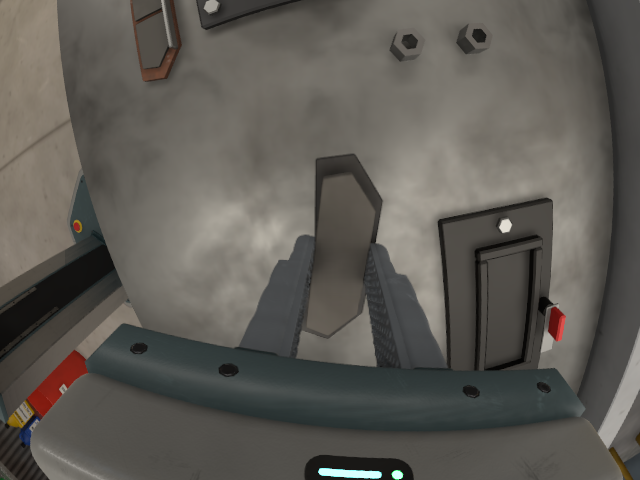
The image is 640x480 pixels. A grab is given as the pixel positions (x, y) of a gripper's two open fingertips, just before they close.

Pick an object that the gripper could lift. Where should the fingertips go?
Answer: [[381, 30], [427, 65]]

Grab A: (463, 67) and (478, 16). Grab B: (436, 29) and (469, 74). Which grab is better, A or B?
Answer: A

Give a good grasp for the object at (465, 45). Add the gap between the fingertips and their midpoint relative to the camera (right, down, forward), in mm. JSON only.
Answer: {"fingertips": [[454, 18], [486, 63]], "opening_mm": 47, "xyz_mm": [126, -167, 216]}

